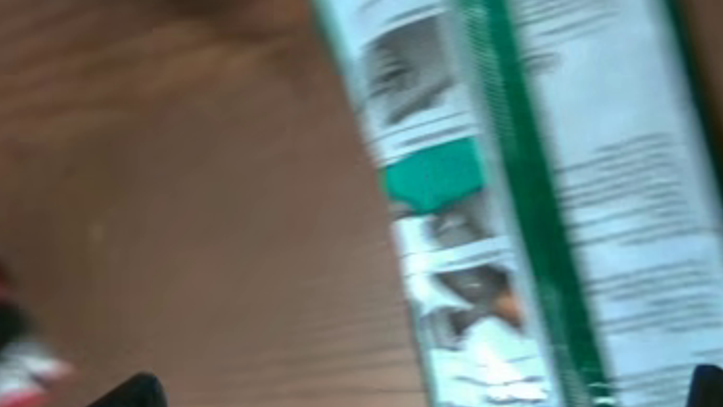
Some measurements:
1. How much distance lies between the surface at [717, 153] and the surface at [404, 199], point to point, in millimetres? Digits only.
121
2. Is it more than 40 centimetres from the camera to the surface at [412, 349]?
Nope.
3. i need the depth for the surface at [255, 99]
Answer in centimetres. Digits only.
32.5
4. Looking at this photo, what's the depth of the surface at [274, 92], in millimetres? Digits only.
320
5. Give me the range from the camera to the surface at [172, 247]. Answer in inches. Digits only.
14.5
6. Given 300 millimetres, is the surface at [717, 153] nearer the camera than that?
Yep.
